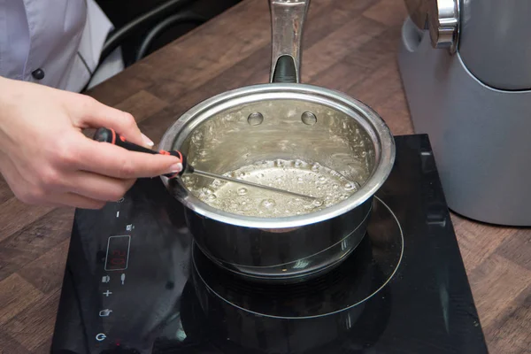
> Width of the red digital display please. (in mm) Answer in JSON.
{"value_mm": 19}
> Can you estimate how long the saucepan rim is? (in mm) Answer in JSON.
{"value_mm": 184}
